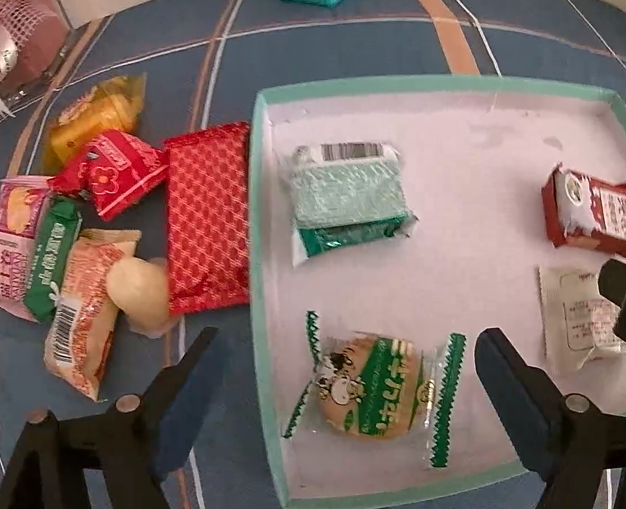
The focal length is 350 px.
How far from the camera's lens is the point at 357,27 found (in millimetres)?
262

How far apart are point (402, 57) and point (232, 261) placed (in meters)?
0.206

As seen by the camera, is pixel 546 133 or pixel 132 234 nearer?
pixel 132 234

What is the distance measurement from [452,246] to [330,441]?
4.92 inches

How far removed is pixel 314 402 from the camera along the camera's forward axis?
0.528 feet

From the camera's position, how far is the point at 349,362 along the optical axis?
151mm

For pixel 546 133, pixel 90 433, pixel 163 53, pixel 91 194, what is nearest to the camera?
pixel 90 433

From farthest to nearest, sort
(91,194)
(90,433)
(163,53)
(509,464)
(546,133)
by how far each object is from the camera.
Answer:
(163,53), (546,133), (91,194), (509,464), (90,433)

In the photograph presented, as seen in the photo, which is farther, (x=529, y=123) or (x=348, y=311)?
(x=529, y=123)

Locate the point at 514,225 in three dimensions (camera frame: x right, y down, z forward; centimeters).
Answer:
(12.2, -1.7, 18.7)

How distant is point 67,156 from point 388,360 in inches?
10.32

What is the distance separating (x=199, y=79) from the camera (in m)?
0.254

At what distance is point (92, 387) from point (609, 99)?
0.421m

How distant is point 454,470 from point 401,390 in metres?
0.060

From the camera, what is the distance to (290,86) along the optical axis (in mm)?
203

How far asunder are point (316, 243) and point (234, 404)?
96 millimetres

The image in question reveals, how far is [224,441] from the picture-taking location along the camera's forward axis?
6.44 inches

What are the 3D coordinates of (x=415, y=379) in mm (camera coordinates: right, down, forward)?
(45, 57, 145)

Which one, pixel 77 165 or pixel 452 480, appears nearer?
pixel 452 480

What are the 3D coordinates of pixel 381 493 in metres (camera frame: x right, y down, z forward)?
(0.028, 0.111, 0.132)

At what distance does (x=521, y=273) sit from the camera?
0.177m

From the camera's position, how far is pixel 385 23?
26.2 centimetres

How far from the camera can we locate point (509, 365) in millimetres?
78
